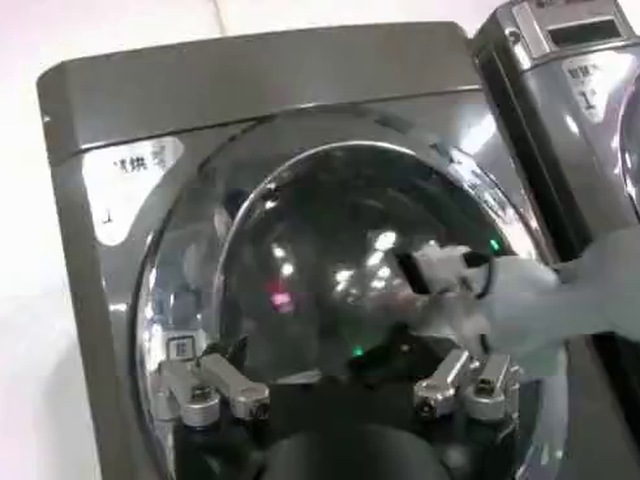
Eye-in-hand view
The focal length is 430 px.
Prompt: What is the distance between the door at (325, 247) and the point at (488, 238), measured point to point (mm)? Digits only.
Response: 229

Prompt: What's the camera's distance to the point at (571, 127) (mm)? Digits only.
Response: 726

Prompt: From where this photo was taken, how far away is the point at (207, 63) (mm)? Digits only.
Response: 603

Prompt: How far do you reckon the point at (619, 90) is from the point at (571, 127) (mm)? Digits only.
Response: 135

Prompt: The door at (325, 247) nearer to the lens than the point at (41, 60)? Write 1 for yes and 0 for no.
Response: 1

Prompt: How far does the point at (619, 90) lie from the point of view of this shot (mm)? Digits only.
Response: 764

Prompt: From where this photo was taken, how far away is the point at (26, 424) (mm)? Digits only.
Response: 997

